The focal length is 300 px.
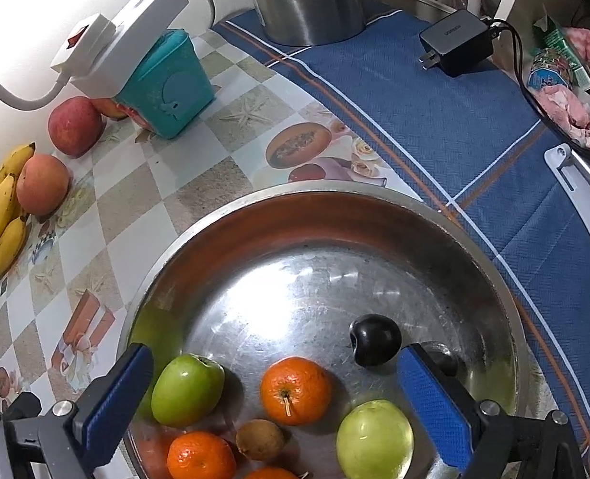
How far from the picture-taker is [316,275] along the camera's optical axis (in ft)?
0.577

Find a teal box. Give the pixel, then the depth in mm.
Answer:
(169, 86), 210 mm

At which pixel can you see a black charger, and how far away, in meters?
(457, 42), 0.189 meters

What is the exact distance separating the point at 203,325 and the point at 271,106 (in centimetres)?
18.7

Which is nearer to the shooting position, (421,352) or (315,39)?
(421,352)

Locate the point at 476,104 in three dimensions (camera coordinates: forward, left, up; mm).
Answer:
(206, -163, 122)

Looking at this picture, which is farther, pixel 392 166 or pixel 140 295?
pixel 392 166

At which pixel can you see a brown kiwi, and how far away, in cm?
(260,438), 12.6 cm

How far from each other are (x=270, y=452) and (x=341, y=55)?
331mm

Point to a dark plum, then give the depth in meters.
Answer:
(373,340), 0.136 meters

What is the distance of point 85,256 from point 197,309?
14.0cm

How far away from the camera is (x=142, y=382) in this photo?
0.289 feet

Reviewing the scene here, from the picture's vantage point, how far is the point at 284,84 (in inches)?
9.73

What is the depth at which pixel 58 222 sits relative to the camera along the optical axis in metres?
0.248

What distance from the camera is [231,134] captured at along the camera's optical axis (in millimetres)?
235

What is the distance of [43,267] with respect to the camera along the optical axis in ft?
0.755

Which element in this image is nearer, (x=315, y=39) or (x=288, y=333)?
(x=288, y=333)

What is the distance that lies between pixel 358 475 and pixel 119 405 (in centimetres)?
10.9

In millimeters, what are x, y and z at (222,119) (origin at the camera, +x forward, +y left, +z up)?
(246, 64, 110)

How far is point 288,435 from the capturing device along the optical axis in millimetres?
143

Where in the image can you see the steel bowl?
[322, 201]

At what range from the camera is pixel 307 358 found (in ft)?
0.524
